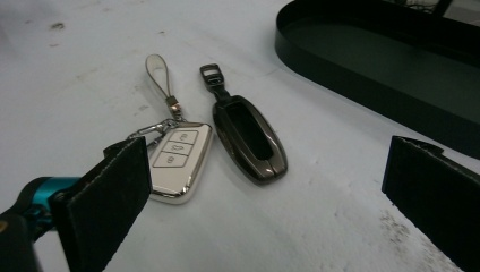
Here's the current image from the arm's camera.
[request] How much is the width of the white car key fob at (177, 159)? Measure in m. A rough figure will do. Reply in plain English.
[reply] In reality, the white car key fob at (177, 159) is 0.04 m wide.
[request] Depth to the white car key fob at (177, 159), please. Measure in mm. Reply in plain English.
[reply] In this image, the depth of the white car key fob at (177, 159) is roughly 178 mm.
